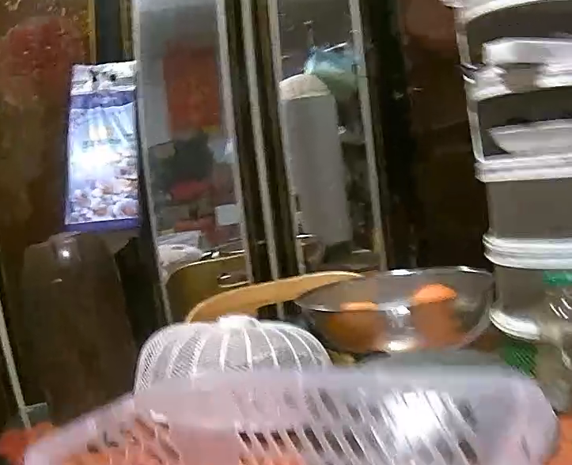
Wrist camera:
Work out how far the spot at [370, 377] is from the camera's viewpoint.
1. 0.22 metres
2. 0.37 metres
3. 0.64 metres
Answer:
2. 0.37 metres
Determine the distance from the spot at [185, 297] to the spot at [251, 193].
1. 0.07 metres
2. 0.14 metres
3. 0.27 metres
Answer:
3. 0.27 metres
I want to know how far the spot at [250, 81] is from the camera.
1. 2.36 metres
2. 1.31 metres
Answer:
2. 1.31 metres
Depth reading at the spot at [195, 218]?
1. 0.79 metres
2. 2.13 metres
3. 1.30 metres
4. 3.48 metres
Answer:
3. 1.30 metres
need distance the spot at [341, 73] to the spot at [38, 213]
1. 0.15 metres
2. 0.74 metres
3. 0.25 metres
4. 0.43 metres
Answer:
2. 0.74 metres
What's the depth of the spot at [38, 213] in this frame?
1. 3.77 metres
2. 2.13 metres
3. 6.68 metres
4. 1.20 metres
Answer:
4. 1.20 metres
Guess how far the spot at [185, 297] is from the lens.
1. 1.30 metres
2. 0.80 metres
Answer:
1. 1.30 metres
